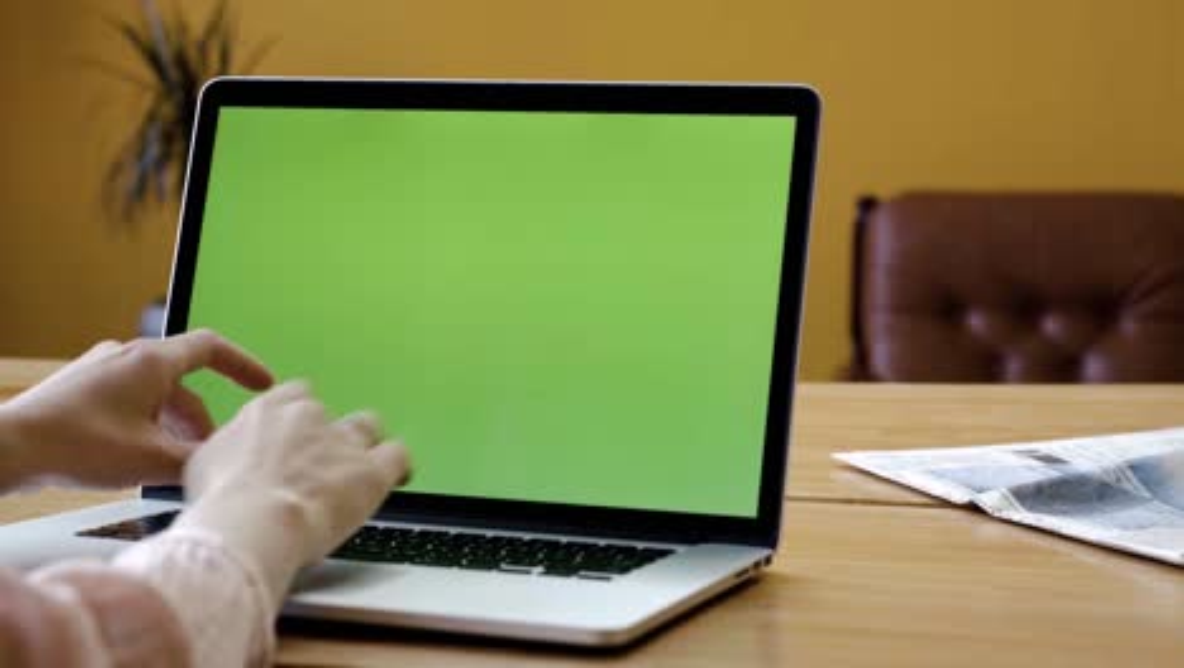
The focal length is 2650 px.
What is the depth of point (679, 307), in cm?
135.4
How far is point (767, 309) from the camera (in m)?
1.33
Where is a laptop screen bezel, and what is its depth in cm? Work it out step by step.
Position in the image: (547, 102)
Opposite edges: (203, 102), (790, 385)
Size in the image = √((790 - 203)² + (385 - 102)²) = 652 px
Actual size ≈ 33.7 cm
Distance from the camera = focal length × actual size / size in the image = 2650 × 33.7 / 652 = 137.0 cm
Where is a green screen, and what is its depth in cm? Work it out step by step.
Position in the image: (514, 292)
Opposite edges: (206, 226), (772, 347)
Size in the image = √((772 - 206)² + (347 - 226)²) = 579 px
Actual size ≈ 30.3 cm
Distance from the camera = focal length × actual size / size in the image = 2650 × 30.3 / 579 = 138.7 cm
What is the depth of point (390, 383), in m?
1.41
